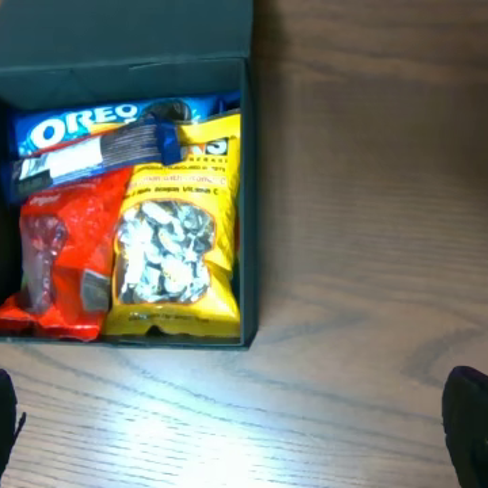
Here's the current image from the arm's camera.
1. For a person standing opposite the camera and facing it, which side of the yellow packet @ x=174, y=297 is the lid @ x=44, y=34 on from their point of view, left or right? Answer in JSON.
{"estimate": "right"}
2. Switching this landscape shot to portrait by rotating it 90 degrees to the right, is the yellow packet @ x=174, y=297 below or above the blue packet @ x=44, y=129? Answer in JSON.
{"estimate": "below"}
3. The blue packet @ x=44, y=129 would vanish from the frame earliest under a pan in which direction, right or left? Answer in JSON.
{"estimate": "right"}
